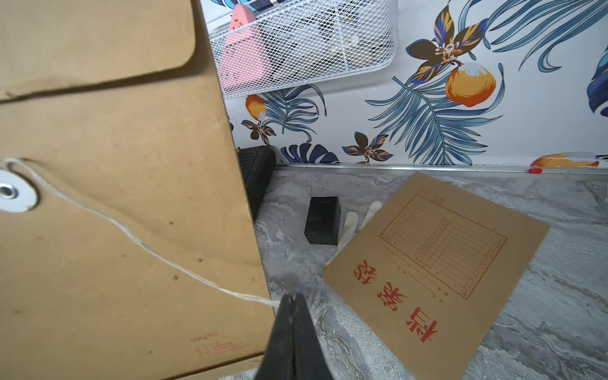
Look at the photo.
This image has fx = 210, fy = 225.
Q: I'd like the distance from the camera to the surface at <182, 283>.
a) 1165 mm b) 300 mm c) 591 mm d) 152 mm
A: d)
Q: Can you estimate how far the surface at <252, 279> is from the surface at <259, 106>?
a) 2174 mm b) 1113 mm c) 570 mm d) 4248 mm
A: c)
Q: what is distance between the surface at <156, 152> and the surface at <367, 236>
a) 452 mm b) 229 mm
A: a)
